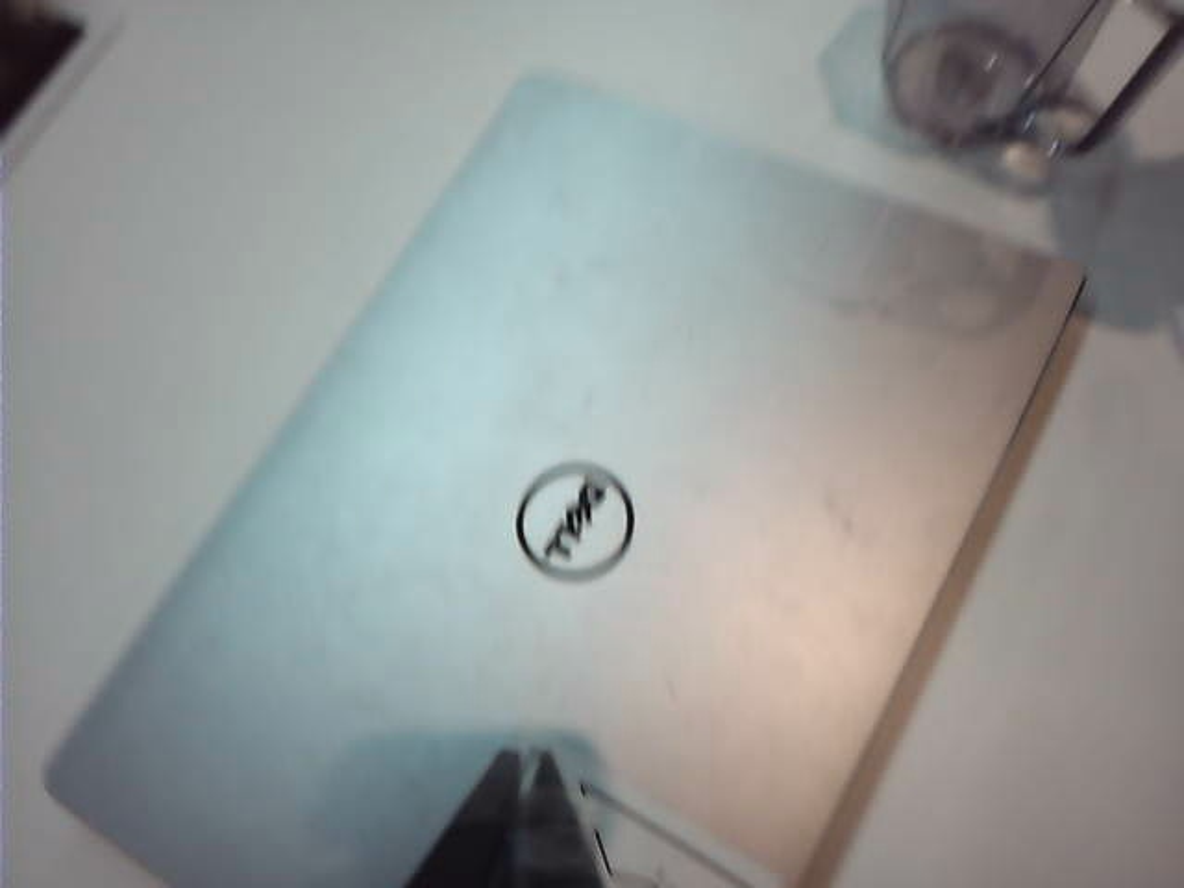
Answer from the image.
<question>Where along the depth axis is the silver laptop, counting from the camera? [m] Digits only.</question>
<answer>0.286</answer>
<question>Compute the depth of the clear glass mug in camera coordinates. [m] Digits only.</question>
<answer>0.342</answer>
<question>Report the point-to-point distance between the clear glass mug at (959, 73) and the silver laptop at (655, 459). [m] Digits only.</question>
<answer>0.208</answer>
